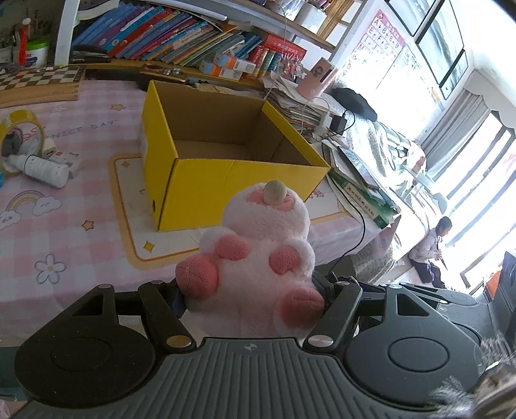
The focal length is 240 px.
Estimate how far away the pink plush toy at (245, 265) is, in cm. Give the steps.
True size ≈ 6.7 cm
Opposite edges: (176, 278), (314, 254)
Apparent size = √((314 - 176)² + (278 - 254)²) = 140 px
Distance from the camera = focal length × true size / apparent size = 240 × 6.7 / 140 = 11.5 cm
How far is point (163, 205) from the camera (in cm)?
25.1
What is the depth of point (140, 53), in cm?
55.2
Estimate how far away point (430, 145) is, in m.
2.738
